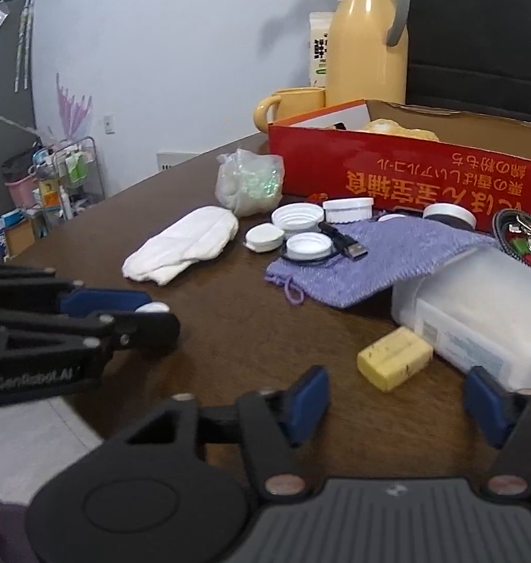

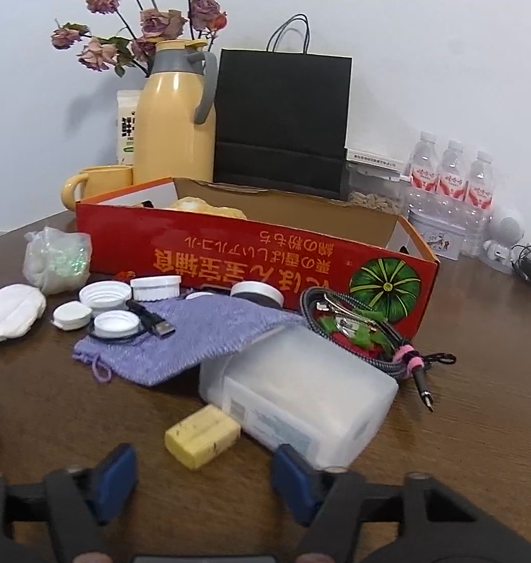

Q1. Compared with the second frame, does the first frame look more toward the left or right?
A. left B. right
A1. A. left

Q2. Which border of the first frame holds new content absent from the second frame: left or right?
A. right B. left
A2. B. left

